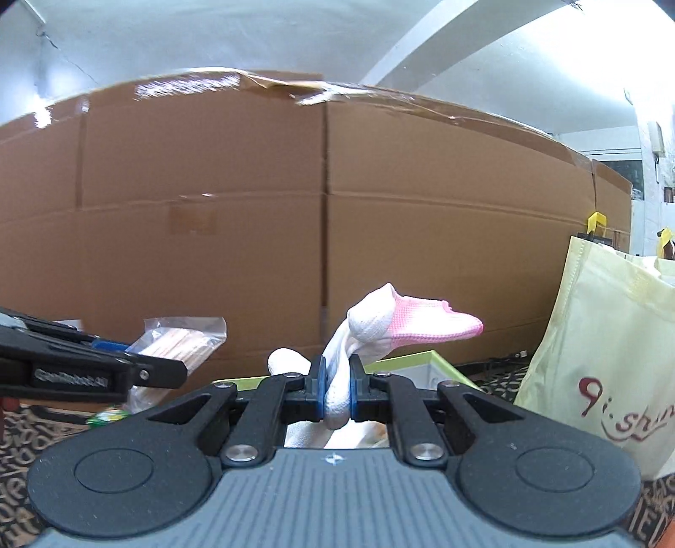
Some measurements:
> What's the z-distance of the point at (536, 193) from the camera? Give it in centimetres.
48
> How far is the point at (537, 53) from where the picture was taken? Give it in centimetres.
135
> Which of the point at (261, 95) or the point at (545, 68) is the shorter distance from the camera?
point at (261, 95)
